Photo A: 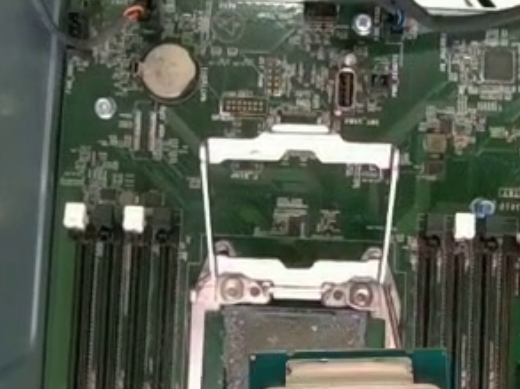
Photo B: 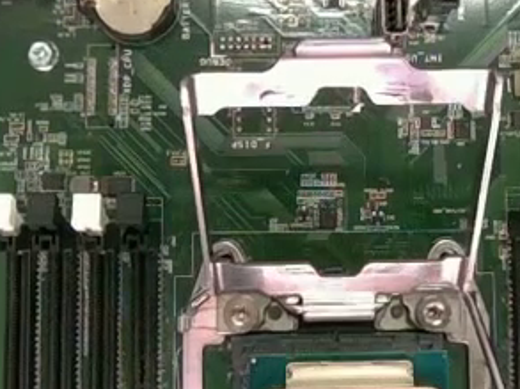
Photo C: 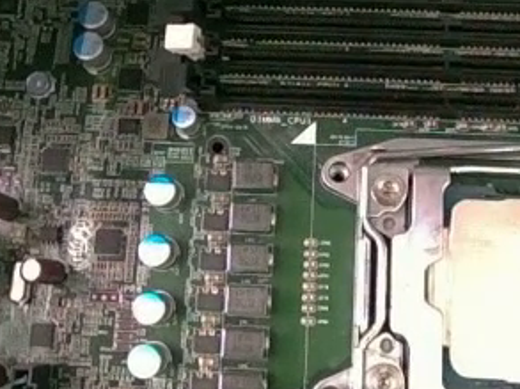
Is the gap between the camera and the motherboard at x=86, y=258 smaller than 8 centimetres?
nope
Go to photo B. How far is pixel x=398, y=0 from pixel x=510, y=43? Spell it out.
three centimetres
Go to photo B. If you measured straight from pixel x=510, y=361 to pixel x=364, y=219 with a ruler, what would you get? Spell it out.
five centimetres
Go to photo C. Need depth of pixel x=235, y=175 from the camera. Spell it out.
eighteen centimetres
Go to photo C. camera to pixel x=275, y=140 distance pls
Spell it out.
nineteen centimetres
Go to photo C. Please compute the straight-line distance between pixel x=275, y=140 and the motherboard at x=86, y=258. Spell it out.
six centimetres
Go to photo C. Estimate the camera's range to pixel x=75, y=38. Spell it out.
nineteen centimetres
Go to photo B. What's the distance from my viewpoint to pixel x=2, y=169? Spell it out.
eighteen centimetres
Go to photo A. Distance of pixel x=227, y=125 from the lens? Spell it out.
twenty-six centimetres
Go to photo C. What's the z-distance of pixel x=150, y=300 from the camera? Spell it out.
seventeen centimetres
